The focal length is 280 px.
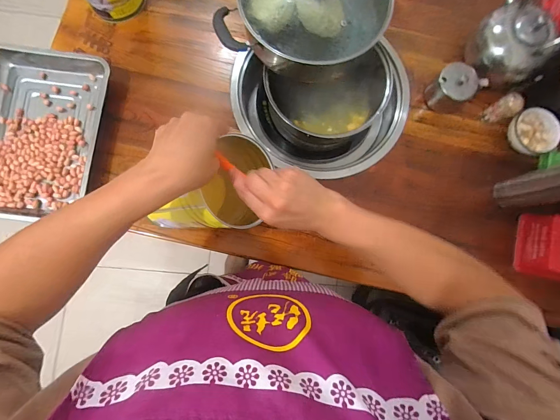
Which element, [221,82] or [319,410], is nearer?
[319,410]

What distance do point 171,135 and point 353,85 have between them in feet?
1.462

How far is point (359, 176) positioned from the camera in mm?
612

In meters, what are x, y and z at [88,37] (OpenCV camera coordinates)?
(-0.426, -0.383, 0.631)

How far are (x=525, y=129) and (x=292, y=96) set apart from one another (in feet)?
1.635

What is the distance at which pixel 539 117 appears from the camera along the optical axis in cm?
60.1

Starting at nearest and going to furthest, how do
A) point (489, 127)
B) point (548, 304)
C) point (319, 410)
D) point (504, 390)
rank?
point (319, 410) < point (504, 390) < point (548, 304) < point (489, 127)

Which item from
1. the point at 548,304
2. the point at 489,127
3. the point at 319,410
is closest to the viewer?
the point at 319,410

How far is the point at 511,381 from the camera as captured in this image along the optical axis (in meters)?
0.220

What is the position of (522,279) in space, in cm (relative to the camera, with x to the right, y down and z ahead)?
(51.3, 14.7, 59.9)

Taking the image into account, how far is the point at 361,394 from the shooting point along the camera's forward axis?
19.9cm

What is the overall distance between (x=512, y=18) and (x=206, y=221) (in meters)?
0.715

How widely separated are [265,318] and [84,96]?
63.5 cm

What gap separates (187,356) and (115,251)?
124.5 centimetres

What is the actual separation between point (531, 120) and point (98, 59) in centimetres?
92.0

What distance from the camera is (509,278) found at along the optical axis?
63.0 centimetres

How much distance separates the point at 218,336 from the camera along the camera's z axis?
22.8 centimetres

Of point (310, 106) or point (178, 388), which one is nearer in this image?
point (178, 388)

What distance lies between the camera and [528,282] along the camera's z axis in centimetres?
58.7

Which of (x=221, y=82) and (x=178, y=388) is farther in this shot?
(x=221, y=82)

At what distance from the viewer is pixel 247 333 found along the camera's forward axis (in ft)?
0.771

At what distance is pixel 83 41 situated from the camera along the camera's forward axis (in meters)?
0.630

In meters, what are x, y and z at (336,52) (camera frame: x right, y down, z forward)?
(0.114, -0.317, 0.571)
